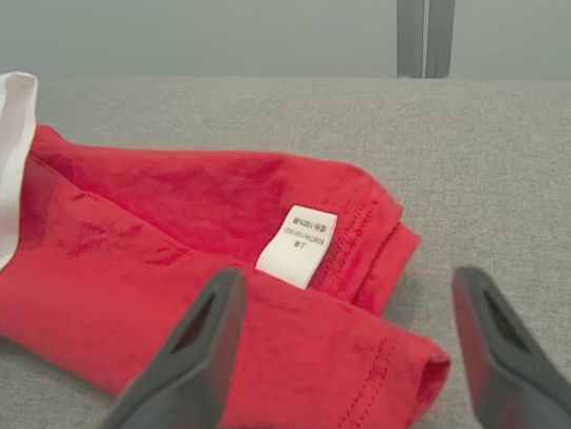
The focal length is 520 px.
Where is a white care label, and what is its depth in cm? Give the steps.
Location: (293, 252)
Endpoints: (278, 232), (323, 256)
Apparent span = √((323 − 278)² + (256 − 232)²) = 51 px
Real span ≈ 2.2 cm
Depth = focal length × real span / apparent span = 520 × 2.2 / 51 = 22.4 cm
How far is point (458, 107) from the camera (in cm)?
39.4
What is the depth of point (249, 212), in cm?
24.9
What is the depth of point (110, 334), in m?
0.21
